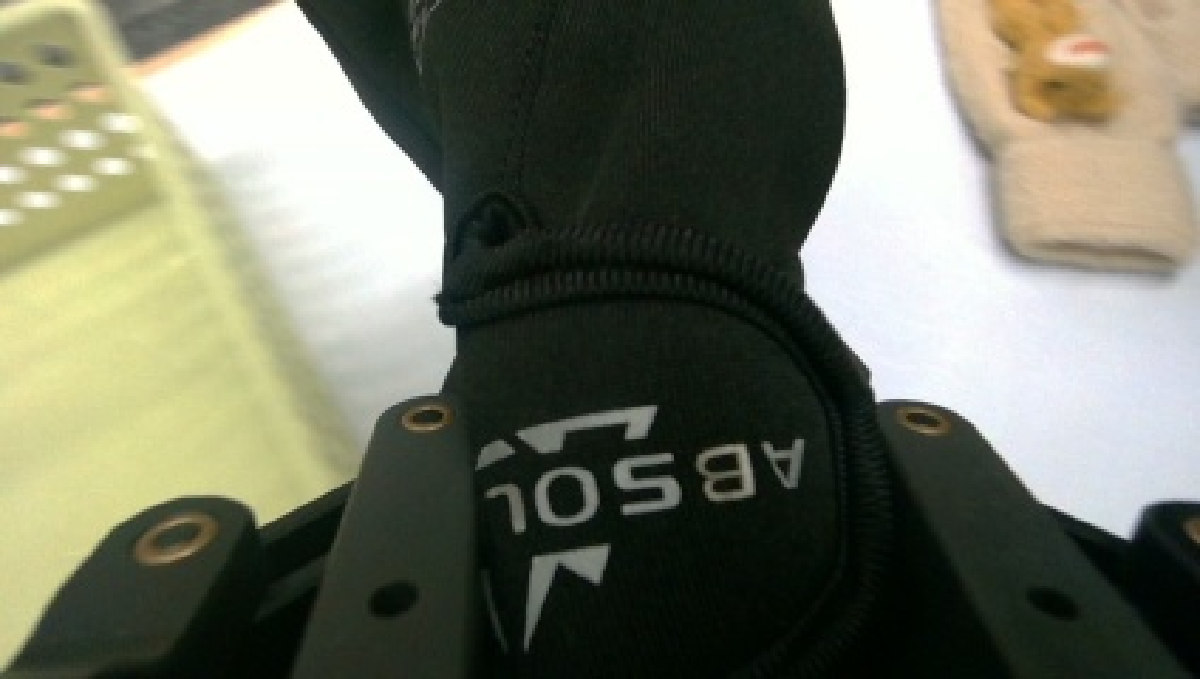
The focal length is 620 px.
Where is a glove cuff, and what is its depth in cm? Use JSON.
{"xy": [1093, 190], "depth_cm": 24.1}
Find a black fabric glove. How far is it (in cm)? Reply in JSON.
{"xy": [632, 564], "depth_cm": 6.3}
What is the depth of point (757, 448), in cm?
6.6
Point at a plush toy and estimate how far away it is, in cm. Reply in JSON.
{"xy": [1059, 74], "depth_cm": 26.5}
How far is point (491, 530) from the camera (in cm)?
6.7
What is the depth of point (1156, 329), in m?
0.243
